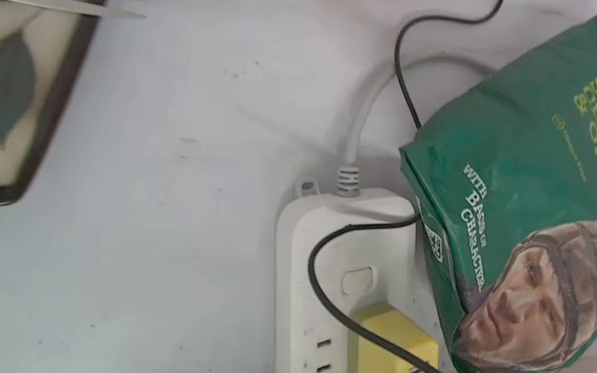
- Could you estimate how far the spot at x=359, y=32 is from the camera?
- About 0.26 m
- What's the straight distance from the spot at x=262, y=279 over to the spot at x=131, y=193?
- About 0.08 m
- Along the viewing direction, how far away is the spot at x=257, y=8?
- About 0.23 m
